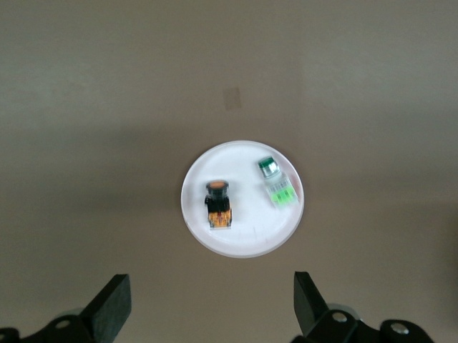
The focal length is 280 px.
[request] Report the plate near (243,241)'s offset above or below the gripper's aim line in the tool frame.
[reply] It's 7.0 cm down in the gripper's frame.
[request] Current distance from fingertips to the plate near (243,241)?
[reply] Around 28.7 cm to the plate near (243,241).
